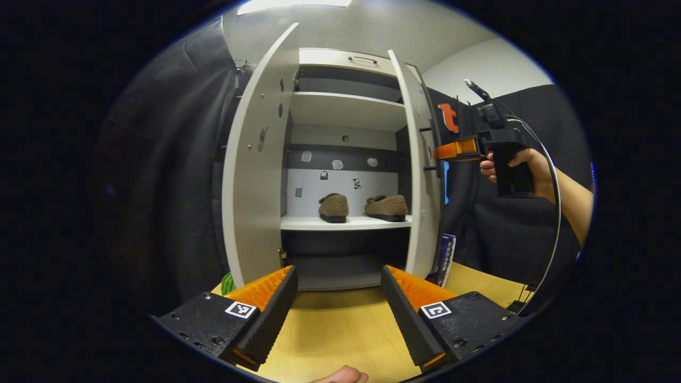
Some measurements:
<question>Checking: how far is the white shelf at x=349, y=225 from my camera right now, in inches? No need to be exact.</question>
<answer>I'd estimate 17 inches.</answer>
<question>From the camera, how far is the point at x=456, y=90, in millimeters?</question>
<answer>About 902 millimeters from the camera.</answer>
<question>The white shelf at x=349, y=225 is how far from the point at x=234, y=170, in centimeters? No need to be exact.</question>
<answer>Estimated: 33 centimeters.</answer>
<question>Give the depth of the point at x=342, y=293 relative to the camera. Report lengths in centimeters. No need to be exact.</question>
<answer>The point at x=342, y=293 sits about 50 centimeters away.</answer>
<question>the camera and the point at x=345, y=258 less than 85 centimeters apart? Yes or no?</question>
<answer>yes</answer>
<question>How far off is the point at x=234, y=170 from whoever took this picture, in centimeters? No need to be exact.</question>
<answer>15 centimeters from the camera.</answer>
